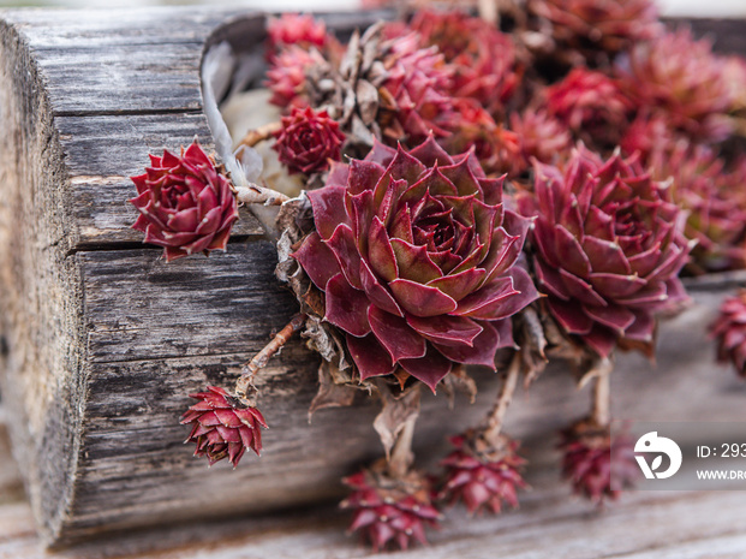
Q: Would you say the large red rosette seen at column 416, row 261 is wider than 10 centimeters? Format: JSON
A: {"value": false}
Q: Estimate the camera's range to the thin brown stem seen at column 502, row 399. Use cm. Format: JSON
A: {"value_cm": 27.3}
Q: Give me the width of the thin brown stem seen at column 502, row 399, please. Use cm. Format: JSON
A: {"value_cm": 0.5}
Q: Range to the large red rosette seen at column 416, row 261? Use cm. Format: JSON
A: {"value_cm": 22.3}
